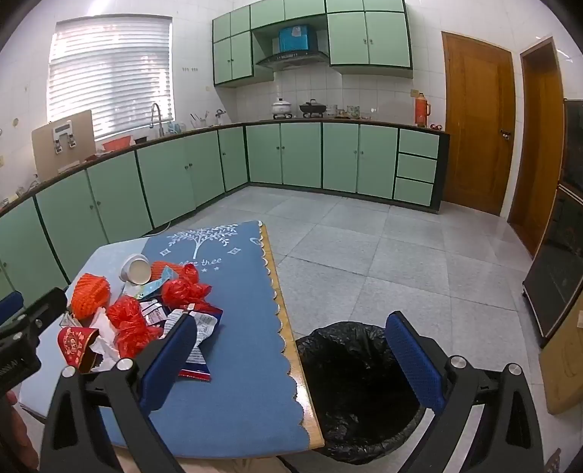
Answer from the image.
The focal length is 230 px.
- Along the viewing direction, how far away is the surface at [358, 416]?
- 48.6 centimetres
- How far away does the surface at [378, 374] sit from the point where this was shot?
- 51.4 centimetres
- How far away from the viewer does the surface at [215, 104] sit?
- 261.4 centimetres
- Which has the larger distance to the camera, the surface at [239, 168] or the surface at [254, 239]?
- the surface at [239, 168]
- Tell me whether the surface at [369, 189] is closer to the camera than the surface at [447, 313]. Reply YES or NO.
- NO
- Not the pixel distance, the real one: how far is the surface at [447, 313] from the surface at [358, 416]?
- 73.3 centimetres
